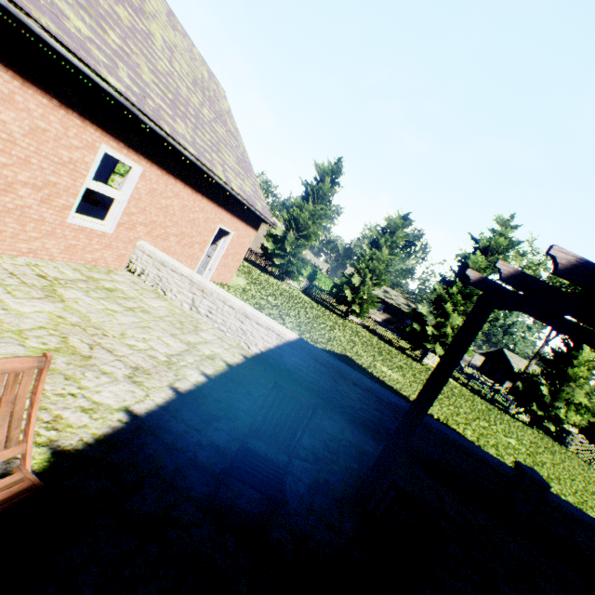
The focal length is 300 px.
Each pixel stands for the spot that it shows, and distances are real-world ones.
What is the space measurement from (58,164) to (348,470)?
6.74 meters

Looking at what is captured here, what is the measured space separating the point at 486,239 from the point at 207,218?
22752 millimetres

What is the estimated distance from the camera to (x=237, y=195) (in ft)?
31.1

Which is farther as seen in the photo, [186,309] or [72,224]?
[186,309]

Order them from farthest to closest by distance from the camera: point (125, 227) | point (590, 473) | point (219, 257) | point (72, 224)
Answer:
point (590, 473) > point (219, 257) > point (125, 227) > point (72, 224)

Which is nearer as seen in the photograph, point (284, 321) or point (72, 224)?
point (72, 224)

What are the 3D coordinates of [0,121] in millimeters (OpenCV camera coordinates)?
(-4080, -2420, 4086)

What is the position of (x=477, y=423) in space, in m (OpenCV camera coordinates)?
(7.99, 5.60, 13.22)

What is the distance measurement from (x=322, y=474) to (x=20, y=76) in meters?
6.72

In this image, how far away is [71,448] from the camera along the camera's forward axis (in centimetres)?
249

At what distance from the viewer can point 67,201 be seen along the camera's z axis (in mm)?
5418

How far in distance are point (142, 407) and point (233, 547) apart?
1732mm

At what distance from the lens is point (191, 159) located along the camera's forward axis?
6949 mm

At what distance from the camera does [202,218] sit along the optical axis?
925 centimetres

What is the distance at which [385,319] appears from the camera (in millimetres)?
49375

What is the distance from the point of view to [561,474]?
12.0 meters

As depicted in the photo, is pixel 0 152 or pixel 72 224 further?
pixel 72 224

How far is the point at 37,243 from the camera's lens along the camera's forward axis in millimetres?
5340

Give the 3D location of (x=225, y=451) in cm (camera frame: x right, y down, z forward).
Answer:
(-82, 176, 340)

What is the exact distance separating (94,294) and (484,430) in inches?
573

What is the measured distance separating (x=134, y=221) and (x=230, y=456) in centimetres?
596

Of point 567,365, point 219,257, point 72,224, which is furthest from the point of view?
point 567,365

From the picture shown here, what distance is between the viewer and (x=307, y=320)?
1484cm
